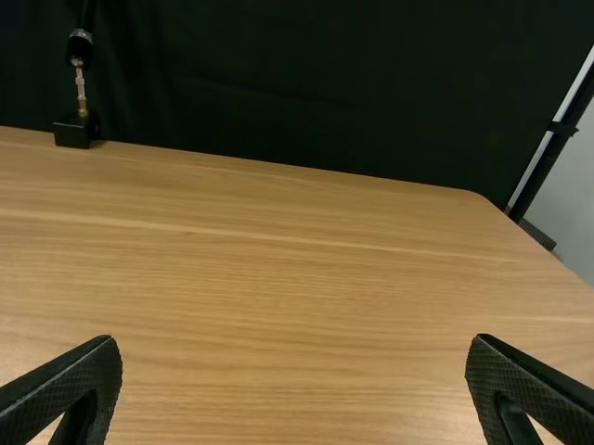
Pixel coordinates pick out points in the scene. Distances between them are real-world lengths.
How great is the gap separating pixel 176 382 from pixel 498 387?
0.731 ft

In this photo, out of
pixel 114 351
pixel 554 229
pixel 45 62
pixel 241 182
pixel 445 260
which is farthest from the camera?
pixel 554 229

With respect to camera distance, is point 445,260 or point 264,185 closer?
point 445,260

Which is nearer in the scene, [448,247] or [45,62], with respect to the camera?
[448,247]

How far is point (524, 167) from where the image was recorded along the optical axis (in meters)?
0.791

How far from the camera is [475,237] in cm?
52.3

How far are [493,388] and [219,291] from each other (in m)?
0.275

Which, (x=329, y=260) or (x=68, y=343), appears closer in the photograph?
(x=68, y=343)

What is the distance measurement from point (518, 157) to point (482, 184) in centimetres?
9.1

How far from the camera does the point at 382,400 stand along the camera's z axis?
0.871ft

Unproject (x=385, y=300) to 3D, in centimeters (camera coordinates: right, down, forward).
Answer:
(9.5, 7.8, 36.4)

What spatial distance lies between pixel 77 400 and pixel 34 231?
348mm

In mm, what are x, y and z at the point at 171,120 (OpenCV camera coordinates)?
(-229, -199, 685)

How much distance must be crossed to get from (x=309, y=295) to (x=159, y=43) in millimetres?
525

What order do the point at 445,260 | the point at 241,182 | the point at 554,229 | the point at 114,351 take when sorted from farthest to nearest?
the point at 554,229, the point at 241,182, the point at 445,260, the point at 114,351

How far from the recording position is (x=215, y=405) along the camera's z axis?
239mm

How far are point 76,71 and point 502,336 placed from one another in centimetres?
64.0

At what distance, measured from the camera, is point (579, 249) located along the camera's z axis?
164.0 centimetres

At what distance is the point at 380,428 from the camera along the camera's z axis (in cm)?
24.7

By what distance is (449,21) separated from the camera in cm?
62.8

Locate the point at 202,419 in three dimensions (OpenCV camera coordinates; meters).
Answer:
(-0.057, 0.126, 0.230)

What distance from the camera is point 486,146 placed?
2.486 ft

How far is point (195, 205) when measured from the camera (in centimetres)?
45.5
